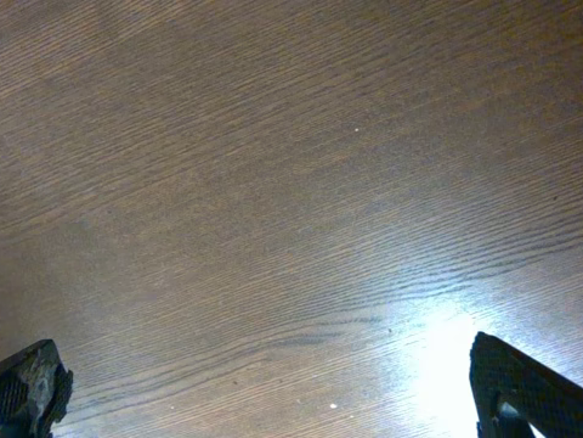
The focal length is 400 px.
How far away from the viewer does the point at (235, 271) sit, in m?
0.312 m

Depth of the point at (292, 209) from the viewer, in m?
0.306 m

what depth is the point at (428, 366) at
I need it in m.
0.336 m

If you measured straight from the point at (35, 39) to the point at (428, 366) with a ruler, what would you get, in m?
0.399 m

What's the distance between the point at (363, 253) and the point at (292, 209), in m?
0.066 m

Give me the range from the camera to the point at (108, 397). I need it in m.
0.324 m

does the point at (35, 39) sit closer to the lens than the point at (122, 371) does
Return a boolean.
True

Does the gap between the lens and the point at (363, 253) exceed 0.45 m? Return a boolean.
False

